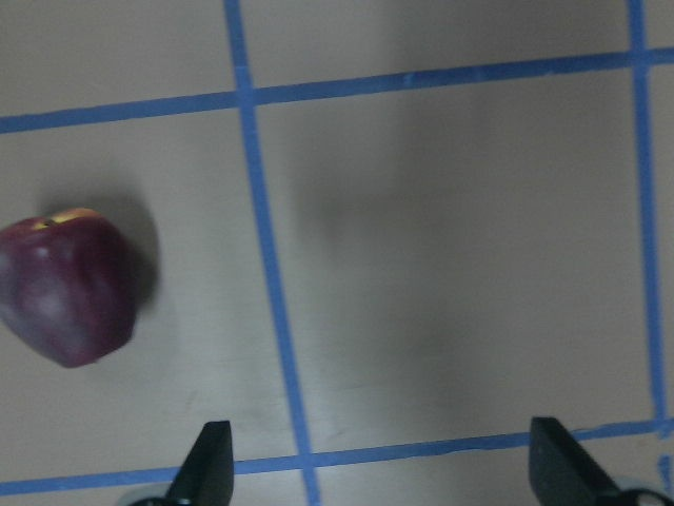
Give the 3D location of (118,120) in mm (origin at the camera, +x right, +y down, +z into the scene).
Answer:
(-138, -80, 298)

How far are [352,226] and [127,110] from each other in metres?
0.153

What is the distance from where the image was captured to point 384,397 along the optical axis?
33.9cm

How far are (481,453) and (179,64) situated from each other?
32.5 cm

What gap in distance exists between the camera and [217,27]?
287 mm

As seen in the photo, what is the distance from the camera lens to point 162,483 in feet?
1.154

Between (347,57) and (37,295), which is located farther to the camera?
(347,57)

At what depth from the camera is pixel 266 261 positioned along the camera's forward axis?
31.9cm

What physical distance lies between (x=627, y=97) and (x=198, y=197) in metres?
0.269

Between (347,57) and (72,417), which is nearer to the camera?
(347,57)

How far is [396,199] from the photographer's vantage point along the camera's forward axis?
0.310 metres

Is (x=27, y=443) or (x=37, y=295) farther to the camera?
(x=27, y=443)

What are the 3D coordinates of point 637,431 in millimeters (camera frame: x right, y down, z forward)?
(205, 126, 344)

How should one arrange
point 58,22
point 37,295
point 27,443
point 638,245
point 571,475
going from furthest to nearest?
point 27,443 → point 638,245 → point 58,22 → point 37,295 → point 571,475

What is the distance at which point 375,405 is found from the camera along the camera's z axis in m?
0.340

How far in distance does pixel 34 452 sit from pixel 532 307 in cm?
35.8

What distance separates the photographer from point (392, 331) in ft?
1.079

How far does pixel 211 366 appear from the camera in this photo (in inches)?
13.13

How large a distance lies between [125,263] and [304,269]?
0.351 ft

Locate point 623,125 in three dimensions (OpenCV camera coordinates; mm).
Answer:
(170, -77, 300)

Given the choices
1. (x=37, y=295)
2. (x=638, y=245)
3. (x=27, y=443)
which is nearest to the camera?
(x=37, y=295)

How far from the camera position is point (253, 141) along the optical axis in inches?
11.84

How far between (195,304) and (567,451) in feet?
0.839
